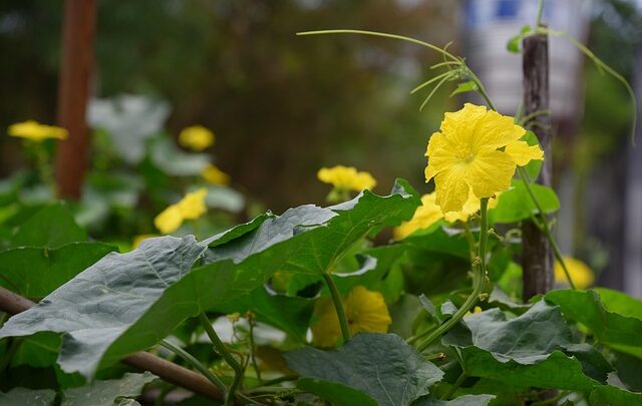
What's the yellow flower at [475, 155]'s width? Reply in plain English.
About 0.09 m.

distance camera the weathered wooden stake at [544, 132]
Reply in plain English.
Roughly 1.52 m from the viewpoint.

